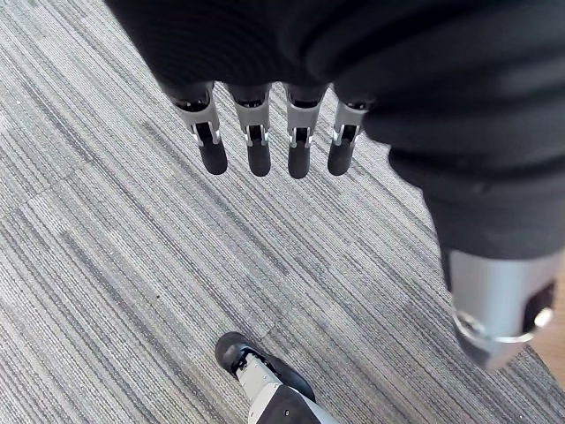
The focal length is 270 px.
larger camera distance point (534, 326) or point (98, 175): point (98, 175)
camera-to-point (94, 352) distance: 42.9 cm
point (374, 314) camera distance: 50.9 cm
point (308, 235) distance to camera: 54.0 cm
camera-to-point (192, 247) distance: 49.9 cm
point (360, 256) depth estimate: 54.2 cm
